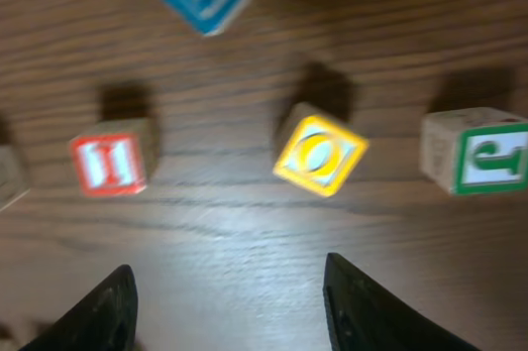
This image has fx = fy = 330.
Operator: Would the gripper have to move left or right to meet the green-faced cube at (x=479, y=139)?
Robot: right
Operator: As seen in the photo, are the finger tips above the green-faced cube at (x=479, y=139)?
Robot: no
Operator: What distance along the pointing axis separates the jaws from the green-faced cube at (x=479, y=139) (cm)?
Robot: 5.4 centimetres
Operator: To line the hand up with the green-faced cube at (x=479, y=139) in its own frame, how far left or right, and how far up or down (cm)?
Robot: right: 10.5 centimetres and up: 2.7 centimetres
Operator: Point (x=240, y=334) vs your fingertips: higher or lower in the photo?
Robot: lower
